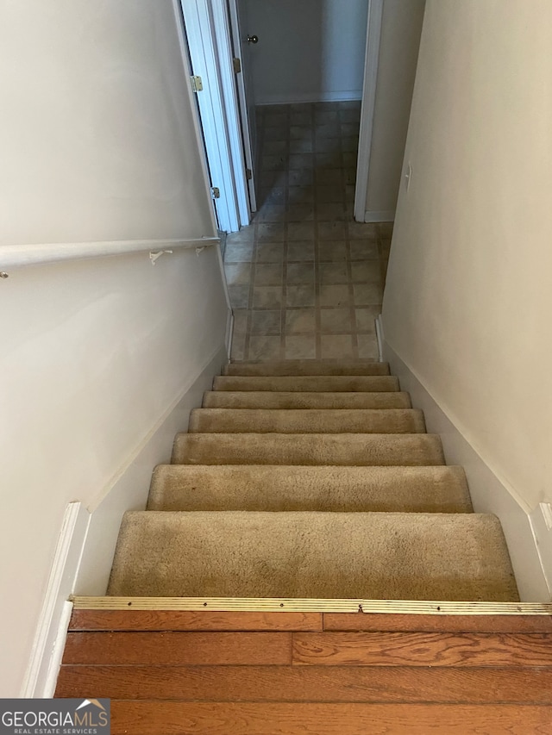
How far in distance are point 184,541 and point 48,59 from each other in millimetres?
1137

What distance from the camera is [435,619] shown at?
1.01 meters

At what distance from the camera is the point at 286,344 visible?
3334 mm

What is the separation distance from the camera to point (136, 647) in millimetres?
990

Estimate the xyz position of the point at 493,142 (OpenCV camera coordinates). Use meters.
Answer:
(0.54, -0.56, 1.21)

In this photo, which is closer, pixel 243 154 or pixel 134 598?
pixel 134 598

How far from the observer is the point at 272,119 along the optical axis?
4.95 m

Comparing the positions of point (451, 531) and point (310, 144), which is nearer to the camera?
point (451, 531)

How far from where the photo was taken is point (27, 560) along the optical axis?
929 millimetres

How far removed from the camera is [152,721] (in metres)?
0.90

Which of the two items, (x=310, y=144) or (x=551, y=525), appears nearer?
(x=551, y=525)

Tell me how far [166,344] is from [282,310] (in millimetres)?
1736

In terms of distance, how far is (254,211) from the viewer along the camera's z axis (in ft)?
13.4

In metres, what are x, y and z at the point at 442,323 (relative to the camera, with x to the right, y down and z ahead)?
(0.61, -0.16, 1.79)

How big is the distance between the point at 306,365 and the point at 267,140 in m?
2.81

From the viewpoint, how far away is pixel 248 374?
2.95 metres

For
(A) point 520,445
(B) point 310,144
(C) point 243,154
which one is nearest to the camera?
(A) point 520,445

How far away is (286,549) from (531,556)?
56 cm

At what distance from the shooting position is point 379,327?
10.7 ft

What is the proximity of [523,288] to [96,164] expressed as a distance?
1.08 meters

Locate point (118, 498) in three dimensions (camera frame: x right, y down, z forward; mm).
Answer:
(-423, 352, 1307)

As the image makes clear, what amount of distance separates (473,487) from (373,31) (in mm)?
2740

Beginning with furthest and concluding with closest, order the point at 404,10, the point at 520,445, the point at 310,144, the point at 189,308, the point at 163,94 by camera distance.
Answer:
the point at 310,144, the point at 404,10, the point at 189,308, the point at 163,94, the point at 520,445
